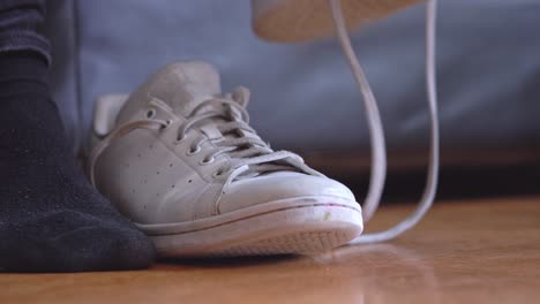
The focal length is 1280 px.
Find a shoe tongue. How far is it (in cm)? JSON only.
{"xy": [174, 89], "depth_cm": 98.2}
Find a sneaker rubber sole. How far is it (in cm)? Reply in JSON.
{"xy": [262, 229], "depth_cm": 84.3}
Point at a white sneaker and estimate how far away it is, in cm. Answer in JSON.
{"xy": [210, 173], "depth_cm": 90.4}
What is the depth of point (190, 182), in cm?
90.9
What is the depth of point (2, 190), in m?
0.89
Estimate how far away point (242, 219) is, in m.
0.85
